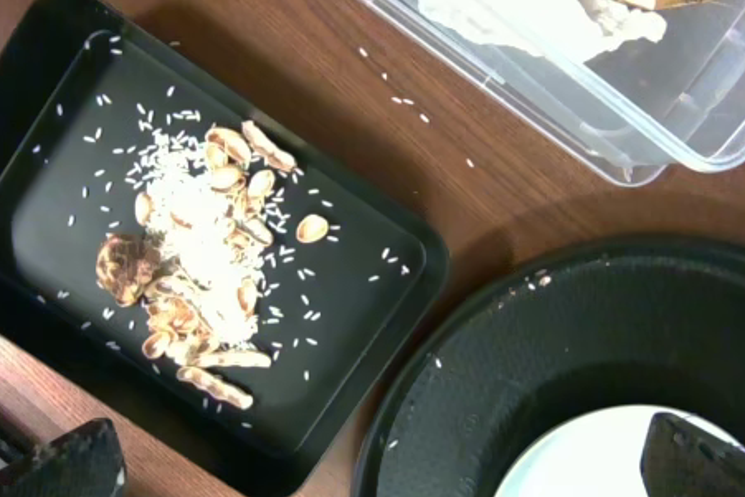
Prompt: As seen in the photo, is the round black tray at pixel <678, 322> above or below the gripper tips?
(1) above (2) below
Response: 1

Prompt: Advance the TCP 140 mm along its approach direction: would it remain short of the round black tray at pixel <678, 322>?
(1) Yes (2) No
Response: 1

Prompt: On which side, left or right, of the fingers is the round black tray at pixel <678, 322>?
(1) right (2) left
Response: 1

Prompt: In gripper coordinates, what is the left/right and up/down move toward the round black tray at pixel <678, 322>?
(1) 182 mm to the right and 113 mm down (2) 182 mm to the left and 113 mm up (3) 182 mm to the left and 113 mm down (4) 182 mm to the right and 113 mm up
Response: 1

